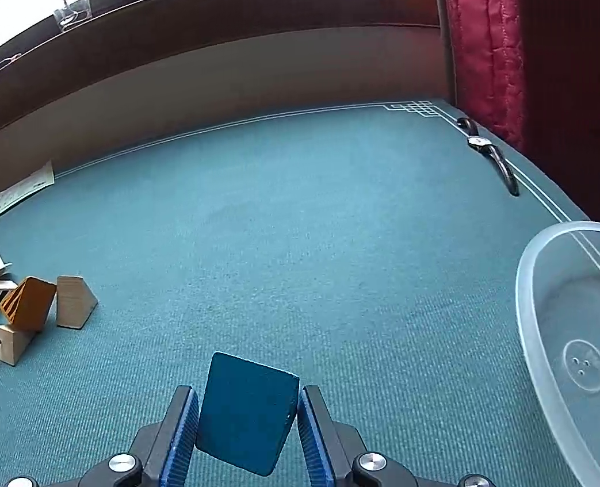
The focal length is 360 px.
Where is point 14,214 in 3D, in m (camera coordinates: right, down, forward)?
(-0.420, -0.064, 0.403)

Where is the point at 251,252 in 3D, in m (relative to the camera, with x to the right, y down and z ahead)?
(-0.036, 0.007, 0.262)

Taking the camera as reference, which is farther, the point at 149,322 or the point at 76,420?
the point at 149,322

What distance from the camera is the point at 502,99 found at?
0.380 metres

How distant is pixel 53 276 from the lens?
0.271 meters

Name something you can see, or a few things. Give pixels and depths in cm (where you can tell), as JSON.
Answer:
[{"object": "dark blue block", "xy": [246, 409], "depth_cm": 10.0}, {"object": "clear bowl", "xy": [536, 302]}]

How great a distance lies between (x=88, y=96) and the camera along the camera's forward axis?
49.5cm

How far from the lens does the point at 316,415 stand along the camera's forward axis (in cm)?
9.4

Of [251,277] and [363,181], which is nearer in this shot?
[251,277]

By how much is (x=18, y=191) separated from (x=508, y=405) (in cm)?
67.7

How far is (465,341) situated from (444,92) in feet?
1.642

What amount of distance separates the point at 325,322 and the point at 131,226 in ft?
0.720

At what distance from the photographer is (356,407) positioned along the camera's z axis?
0.161 meters

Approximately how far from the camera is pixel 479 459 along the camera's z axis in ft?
0.429

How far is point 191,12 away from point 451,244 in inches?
19.88

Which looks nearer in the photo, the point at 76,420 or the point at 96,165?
the point at 76,420

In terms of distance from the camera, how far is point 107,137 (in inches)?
21.26

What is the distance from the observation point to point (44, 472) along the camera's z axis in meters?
0.130
